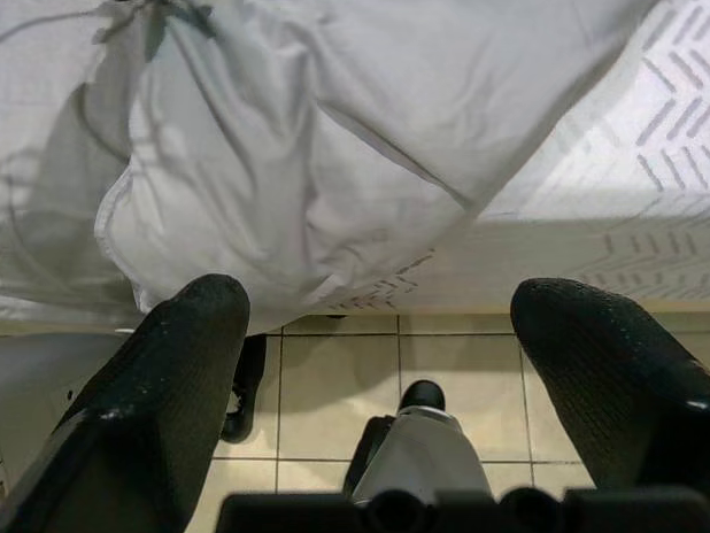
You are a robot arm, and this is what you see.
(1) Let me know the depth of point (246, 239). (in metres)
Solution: 0.267
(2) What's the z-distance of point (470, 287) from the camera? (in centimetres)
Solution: 41.7
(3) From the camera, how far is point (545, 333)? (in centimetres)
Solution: 9.2
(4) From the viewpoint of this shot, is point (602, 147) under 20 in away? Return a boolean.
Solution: true
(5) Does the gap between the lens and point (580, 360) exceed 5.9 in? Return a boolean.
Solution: false
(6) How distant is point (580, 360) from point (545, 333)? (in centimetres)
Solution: 1.4
